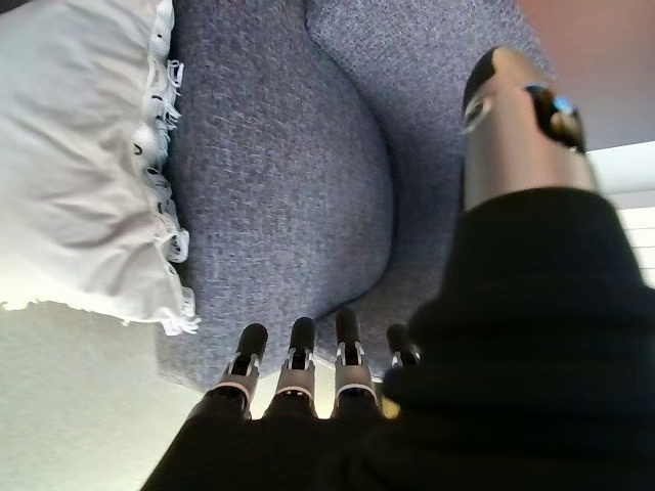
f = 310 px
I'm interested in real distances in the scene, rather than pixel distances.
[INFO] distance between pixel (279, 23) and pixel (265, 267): 36 cm
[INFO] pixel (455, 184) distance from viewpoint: 74 cm
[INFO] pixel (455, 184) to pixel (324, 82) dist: 40 cm
